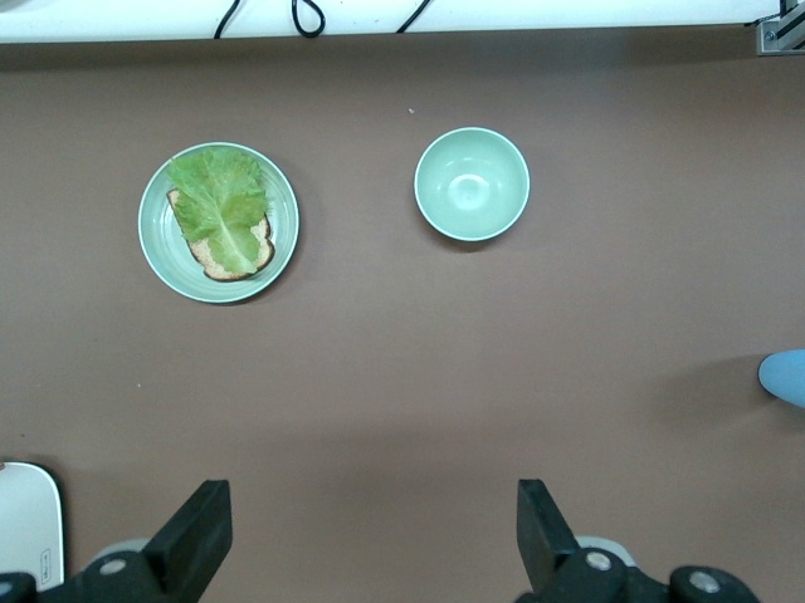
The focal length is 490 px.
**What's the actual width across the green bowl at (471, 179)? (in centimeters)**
About 13.5 cm

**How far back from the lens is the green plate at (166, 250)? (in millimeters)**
About 609 mm

